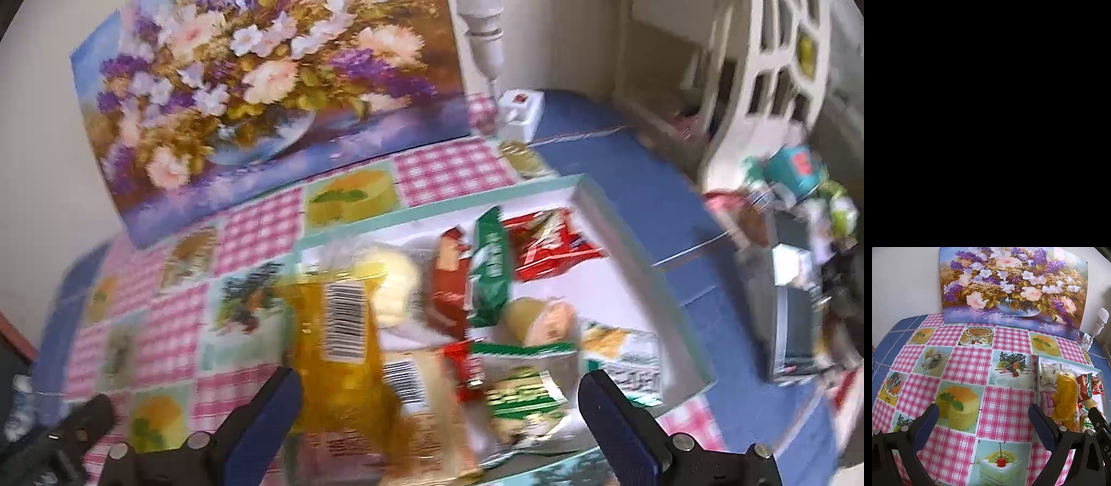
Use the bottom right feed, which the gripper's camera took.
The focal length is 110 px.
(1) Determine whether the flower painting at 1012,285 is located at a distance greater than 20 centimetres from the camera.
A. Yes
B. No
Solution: A
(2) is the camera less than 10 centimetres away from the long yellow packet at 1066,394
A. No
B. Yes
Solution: A
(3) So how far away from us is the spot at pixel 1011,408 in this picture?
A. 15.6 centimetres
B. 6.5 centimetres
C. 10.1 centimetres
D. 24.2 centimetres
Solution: D
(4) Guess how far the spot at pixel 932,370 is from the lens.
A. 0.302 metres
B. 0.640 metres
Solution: A
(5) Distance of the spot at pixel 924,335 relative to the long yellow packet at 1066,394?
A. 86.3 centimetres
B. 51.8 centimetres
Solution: B
